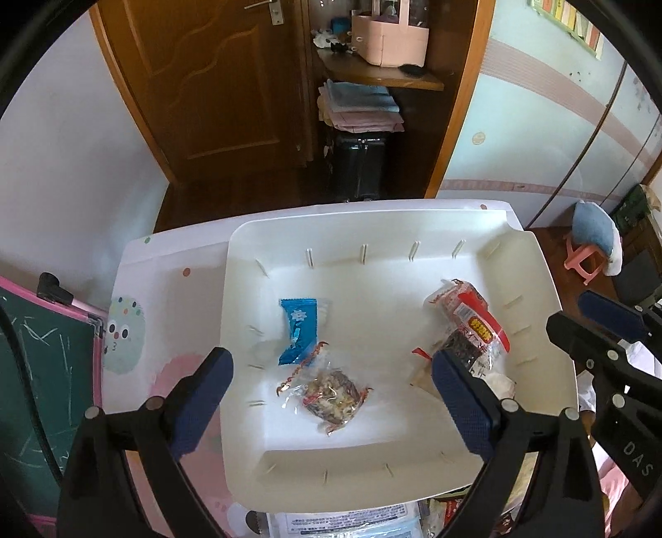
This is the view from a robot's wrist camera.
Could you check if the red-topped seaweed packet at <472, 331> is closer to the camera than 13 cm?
no
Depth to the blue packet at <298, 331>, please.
24.2 cm
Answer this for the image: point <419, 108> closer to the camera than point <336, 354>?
no
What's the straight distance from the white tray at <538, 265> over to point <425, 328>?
14.7 cm
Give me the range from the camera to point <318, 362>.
23.8 cm
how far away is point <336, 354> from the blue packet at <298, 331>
4.7 cm
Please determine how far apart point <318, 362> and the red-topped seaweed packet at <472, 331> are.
15.4 cm
